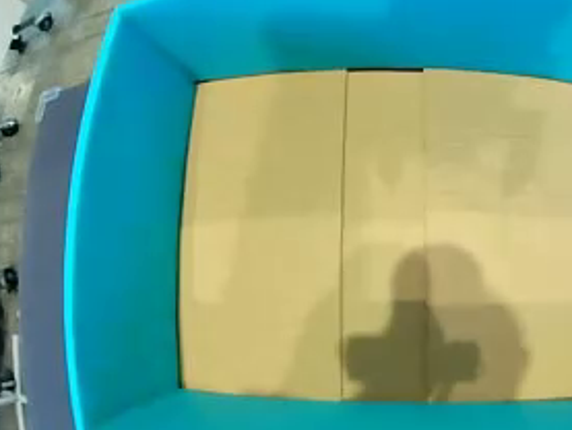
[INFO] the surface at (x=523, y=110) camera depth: 0.322 meters.
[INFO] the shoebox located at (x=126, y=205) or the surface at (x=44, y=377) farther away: The surface at (x=44, y=377).
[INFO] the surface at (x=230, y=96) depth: 0.396 meters.
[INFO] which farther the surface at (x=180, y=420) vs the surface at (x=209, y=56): The surface at (x=209, y=56).
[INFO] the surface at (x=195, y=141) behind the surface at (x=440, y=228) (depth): 0.074 meters.
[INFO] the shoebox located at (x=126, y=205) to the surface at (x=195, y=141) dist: 0.107 meters.
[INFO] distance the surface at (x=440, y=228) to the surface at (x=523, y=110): 0.127 meters.
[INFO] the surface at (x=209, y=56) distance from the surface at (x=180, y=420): 0.286 meters.
